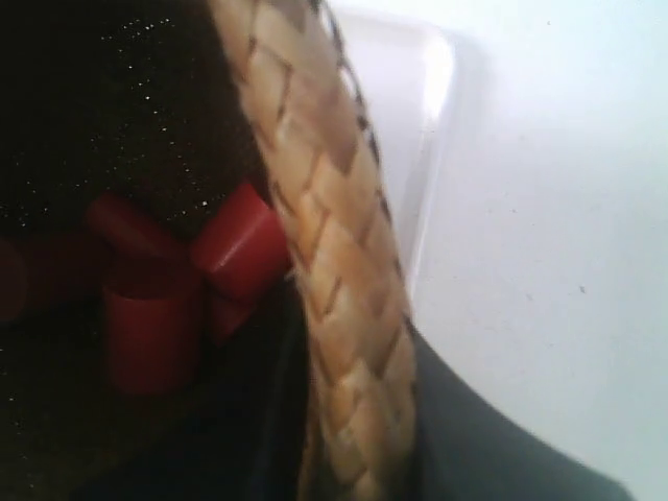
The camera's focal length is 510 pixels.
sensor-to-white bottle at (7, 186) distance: not in the image
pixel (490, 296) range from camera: 30 cm
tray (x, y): (418, 104)
